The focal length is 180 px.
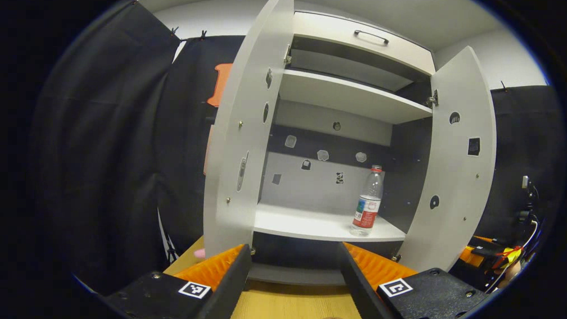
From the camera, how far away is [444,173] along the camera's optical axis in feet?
1.06

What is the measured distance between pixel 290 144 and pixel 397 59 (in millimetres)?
511

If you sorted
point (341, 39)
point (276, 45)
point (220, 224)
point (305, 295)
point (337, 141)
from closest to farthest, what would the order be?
1. point (220, 224)
2. point (276, 45)
3. point (341, 39)
4. point (305, 295)
5. point (337, 141)

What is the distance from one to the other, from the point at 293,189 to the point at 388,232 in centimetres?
38.8

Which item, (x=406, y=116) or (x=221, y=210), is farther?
(x=406, y=116)

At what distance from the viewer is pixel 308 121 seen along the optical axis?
0.67 meters

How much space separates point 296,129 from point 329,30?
42.5 cm

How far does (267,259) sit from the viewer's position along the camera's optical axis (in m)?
0.52

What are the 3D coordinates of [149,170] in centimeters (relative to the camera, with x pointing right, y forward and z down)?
(-62.4, 66.6, 5.5)

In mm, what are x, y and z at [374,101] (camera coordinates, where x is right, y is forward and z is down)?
(276, 473, -202)

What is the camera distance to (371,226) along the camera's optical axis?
1.345 feet

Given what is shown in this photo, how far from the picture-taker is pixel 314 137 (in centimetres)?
67.4

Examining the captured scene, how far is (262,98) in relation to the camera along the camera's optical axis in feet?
0.83

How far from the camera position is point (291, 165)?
677 mm

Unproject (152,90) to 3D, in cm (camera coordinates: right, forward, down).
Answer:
(-63.2, 62.5, -37.0)

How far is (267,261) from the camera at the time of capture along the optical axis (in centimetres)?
50.8

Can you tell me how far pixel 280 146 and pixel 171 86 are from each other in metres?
0.67

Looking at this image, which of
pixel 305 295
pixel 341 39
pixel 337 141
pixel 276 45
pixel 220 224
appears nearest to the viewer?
pixel 220 224

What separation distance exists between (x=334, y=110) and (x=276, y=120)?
233mm

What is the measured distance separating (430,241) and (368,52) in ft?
2.04

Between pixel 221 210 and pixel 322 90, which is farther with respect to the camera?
pixel 322 90

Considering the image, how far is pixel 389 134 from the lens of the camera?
0.67 meters
